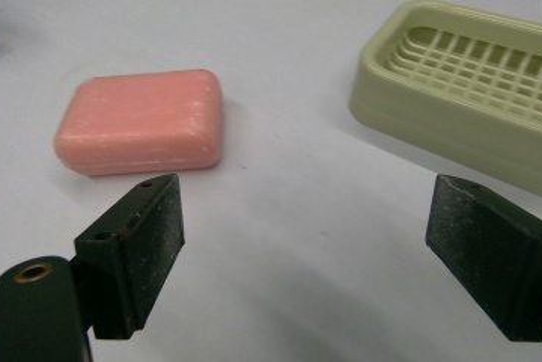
Operator: Report the depth value at the soap dish near (476,80). [cm] Tell me briefly.
Robot: Somewhere near 17.7 cm.
Operator: Next, the distance between the pink soap bar near (142,121) and the soap dish near (476,80). [cm] Tell me briefly.
Robot: Estimated: 17.5 cm.
Operator: How much does the pink soap bar near (142,121) measure along its longest side (cm)? Tell me briefly.
Robot: Around 7.6 cm long.
